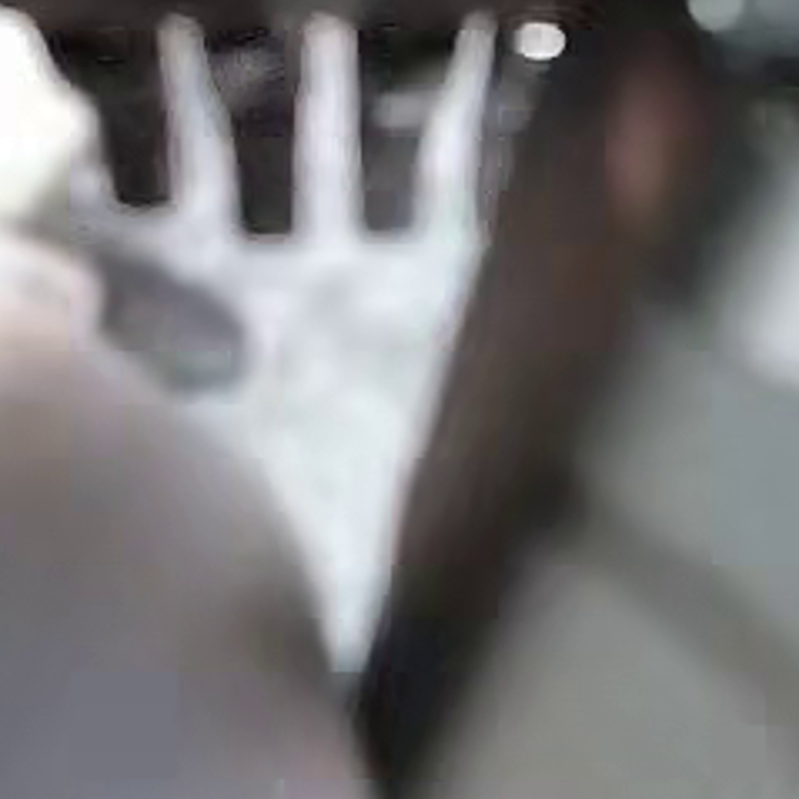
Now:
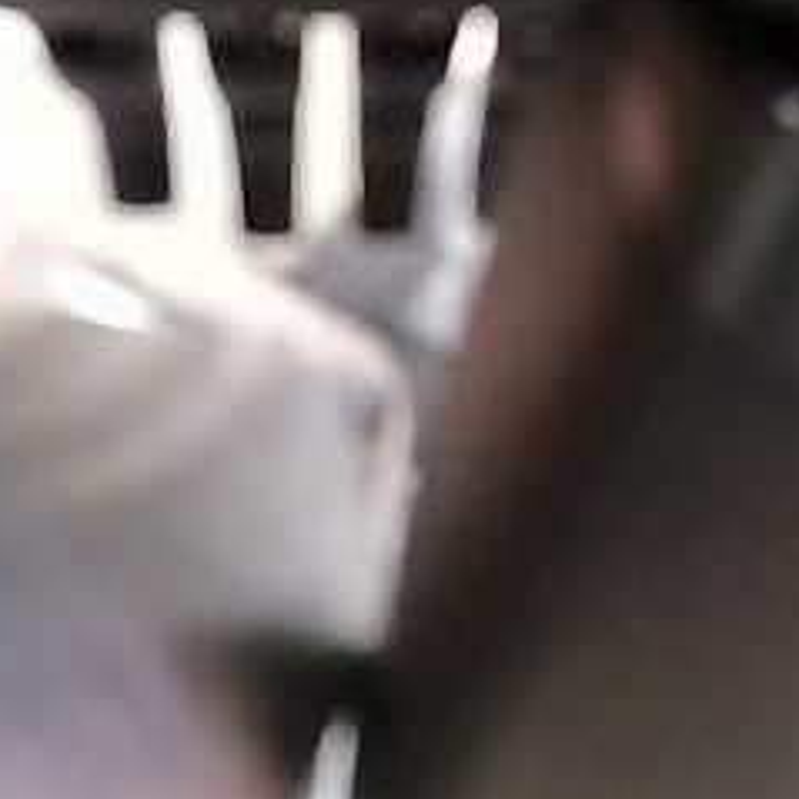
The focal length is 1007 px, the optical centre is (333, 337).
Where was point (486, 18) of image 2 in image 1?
on the gripper
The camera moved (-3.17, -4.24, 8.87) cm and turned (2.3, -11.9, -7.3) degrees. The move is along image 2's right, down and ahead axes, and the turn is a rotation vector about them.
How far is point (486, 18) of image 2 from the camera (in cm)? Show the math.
Match in image 1: it moves with the camera, so can't triangulate
Depth by eye ≈ 6.5 cm
